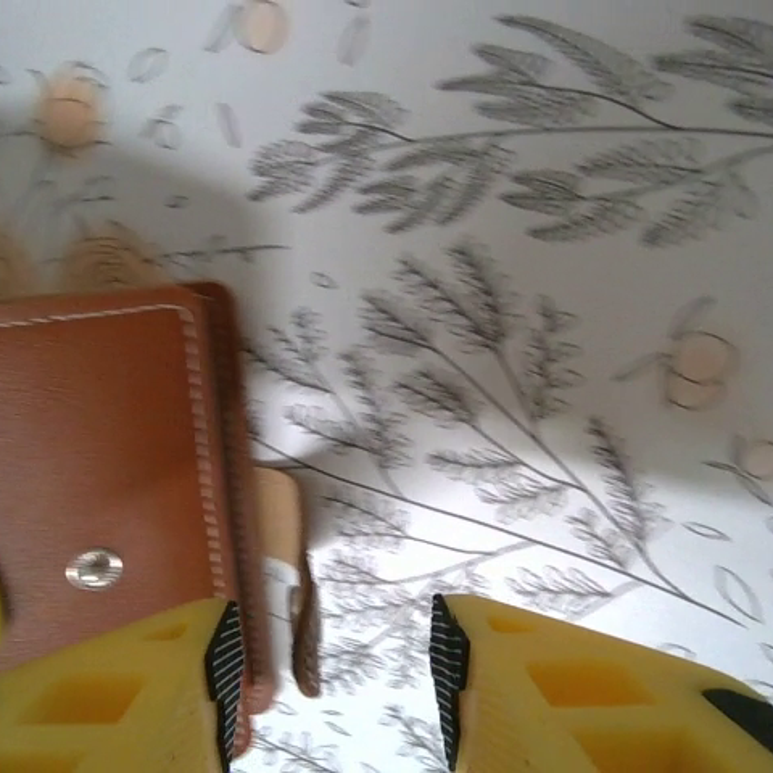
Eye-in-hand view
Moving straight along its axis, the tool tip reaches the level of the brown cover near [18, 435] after 30 mm.
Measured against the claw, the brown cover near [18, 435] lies left.
